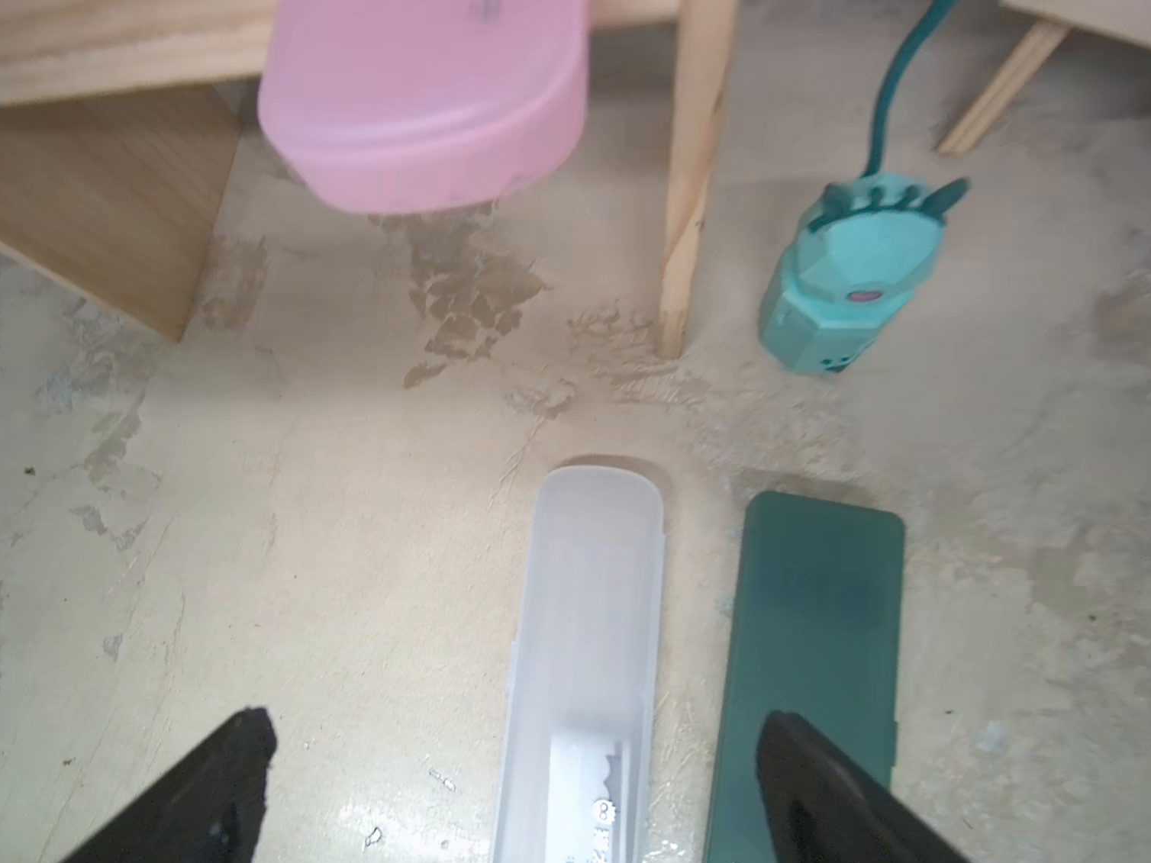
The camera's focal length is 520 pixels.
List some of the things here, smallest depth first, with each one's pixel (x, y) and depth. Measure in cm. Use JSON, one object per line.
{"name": "pink plastic container", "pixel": [379, 106], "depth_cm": 10.7}
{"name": "teal animal figurine", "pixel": [863, 250], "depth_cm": 22.1}

